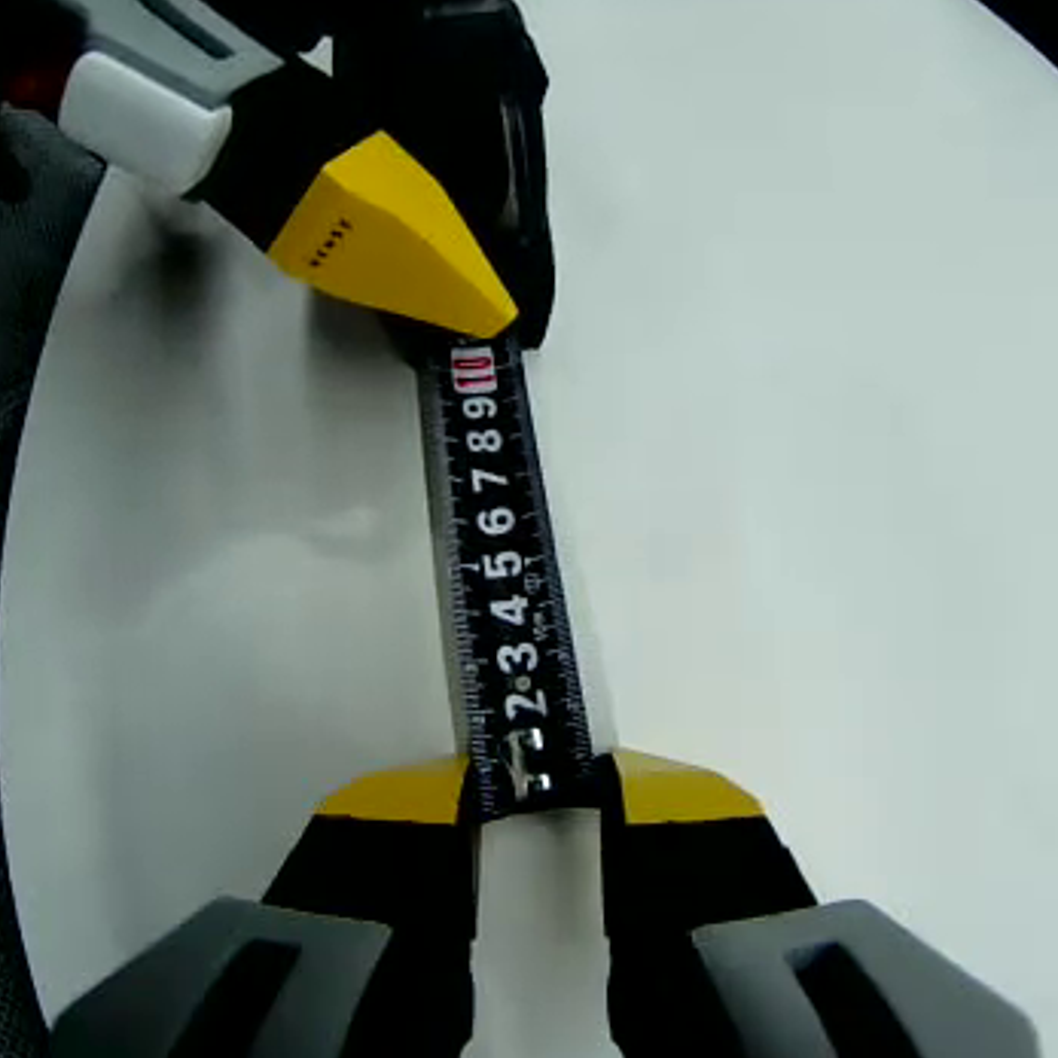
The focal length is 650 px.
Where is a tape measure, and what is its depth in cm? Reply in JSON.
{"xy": [519, 696], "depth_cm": 11.7}
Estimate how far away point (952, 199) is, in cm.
19.3
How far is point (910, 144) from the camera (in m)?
0.208
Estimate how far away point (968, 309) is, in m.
0.170
